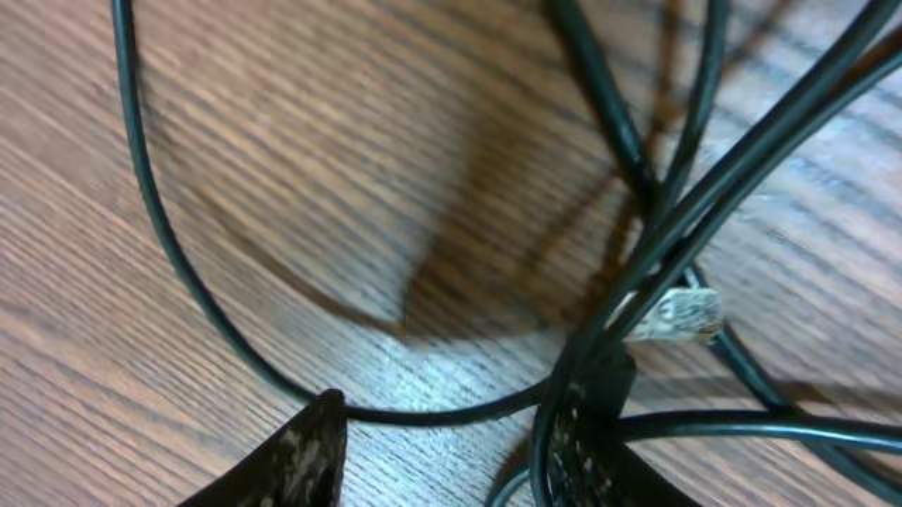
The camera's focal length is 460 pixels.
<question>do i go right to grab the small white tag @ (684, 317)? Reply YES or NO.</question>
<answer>YES</answer>
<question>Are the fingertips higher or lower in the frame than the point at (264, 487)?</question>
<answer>higher</answer>
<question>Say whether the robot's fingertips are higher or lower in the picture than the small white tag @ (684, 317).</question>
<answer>lower</answer>
